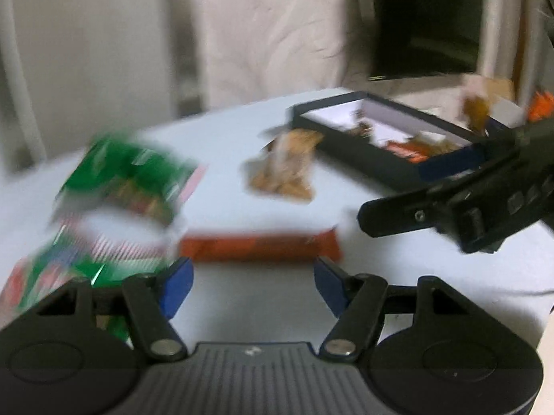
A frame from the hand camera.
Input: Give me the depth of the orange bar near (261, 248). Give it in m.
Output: 0.206 m
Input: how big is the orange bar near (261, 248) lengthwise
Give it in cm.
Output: 11.8 cm
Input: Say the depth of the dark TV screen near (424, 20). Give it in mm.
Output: 668 mm
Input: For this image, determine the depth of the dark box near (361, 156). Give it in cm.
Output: 29.3 cm
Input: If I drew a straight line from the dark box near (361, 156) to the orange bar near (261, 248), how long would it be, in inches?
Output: 6.2 in
